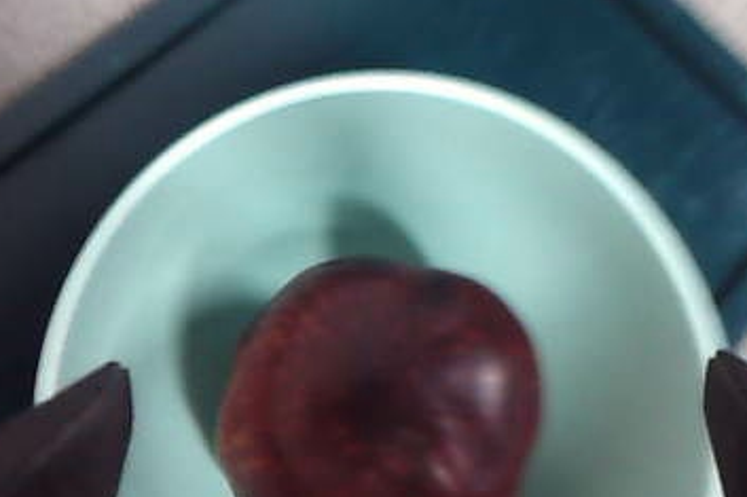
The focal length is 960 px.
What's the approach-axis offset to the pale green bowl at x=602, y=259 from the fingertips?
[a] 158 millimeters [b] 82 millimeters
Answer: b
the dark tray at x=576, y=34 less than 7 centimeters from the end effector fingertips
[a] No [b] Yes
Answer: a
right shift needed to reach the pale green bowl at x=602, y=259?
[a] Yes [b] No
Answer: a
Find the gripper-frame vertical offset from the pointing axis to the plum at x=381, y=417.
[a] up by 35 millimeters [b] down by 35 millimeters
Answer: b
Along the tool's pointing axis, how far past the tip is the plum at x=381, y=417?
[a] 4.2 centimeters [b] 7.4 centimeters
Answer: a
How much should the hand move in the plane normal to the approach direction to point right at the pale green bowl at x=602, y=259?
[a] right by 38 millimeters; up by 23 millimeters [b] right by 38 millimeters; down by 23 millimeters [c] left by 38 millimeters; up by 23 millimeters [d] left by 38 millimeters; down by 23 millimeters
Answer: b
